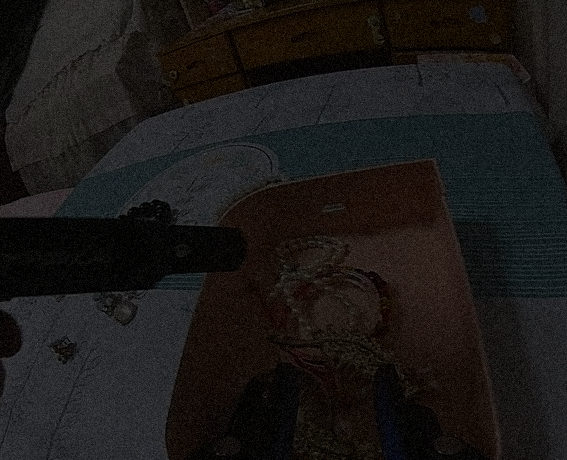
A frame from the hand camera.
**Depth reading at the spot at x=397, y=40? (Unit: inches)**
Depth: 36.7in.

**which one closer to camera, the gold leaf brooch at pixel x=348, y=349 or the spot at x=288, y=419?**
It's the spot at x=288, y=419.

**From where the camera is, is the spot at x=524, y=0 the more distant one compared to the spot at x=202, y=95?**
no

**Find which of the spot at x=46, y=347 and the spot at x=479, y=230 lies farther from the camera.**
The spot at x=46, y=347 is further away.

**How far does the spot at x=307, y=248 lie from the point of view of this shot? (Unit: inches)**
9.9in from the camera.

